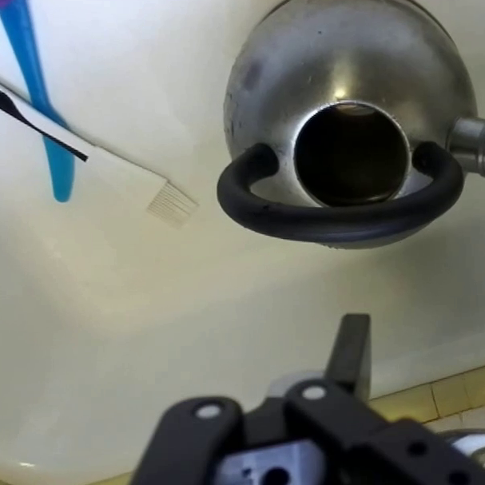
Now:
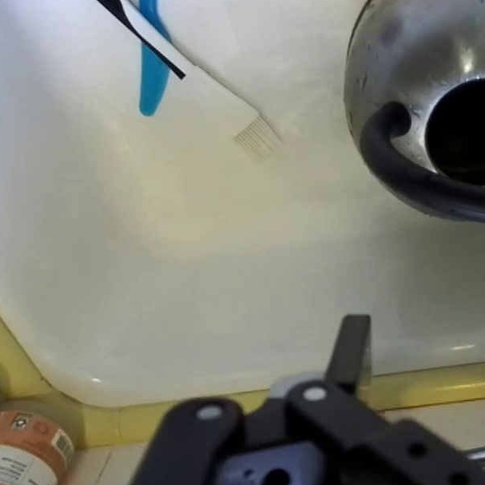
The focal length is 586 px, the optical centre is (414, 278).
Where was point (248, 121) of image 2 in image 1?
[157, 190]
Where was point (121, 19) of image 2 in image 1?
[16, 117]
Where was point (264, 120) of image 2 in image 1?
[173, 185]
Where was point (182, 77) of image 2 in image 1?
[86, 160]
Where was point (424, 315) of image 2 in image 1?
hidden
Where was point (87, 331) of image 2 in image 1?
[27, 418]
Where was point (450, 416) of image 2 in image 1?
hidden
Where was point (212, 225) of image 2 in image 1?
[149, 296]
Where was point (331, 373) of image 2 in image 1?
on the gripper
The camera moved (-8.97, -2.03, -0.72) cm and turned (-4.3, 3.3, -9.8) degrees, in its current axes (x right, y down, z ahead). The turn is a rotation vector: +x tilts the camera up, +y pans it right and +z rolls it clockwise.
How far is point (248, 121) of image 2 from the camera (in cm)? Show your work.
Match in image 1: (157, 190)
Lens distortion: small
Corrected for the turn = (157, 190) rotated by (4.3, -3.3, 9.8) degrees = (135, 94)
Disparity in x = 135 - 248 = -113 px
Pixels from centre = 135 - 414 = -279 px
Depth = (focal length × move right - pixels from centre × move ahead) / disparity = (586 × (-8.97) - (-279) × (-0.72)) / (-113) = (-5256.42 - 200.88) / (-113) = -5457.3 / (-113) = 48.3 cm
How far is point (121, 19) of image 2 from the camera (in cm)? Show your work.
Match in image 1: (16, 117)
Lens distortion: small
Corrected for the turn = (16, 117) rotated by (4.3, -3.3, 9.8) degrees = (-8, -13)
Disparity in x = -8 - 121 = -129 px
Pixels from centre = -8 - 414 = -422 px
Depth = (focal length × move right - pixels from centre × move ahead) / disparity = (586 × (-8.97) - (-422) × (-0.72)) / (-129) = (-5256.42 - 303.84) / (-129) = -5560.26 / (-129) = 43.1 cm
